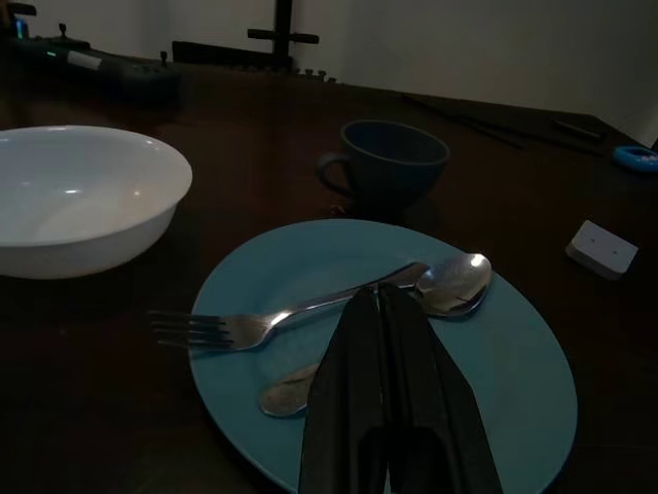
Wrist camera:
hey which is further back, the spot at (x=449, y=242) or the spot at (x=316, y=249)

The spot at (x=449, y=242), it's more distant.

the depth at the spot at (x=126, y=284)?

Roughly 261 mm.

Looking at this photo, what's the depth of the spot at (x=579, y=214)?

It's roughly 444 mm from the lens.

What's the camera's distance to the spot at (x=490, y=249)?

361 mm from the camera.

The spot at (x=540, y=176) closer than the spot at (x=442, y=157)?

no

